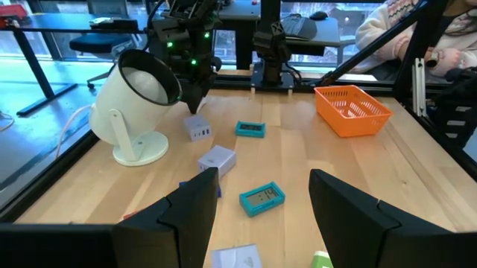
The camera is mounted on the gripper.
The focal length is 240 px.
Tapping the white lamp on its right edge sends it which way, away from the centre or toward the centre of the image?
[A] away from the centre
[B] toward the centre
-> [A]
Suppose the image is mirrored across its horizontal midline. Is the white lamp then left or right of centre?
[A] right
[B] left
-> [B]
